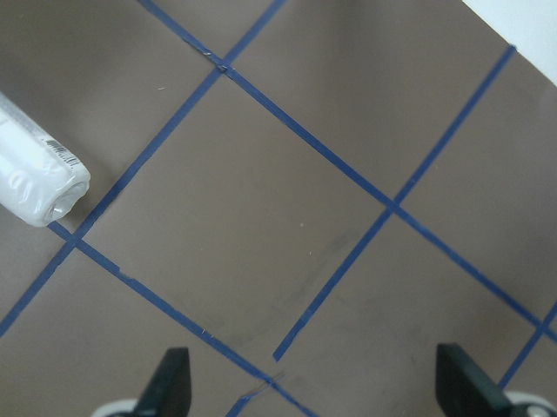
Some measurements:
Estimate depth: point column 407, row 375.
46.5 cm
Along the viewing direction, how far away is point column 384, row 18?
45.5 cm
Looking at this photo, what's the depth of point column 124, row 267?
43.9 cm
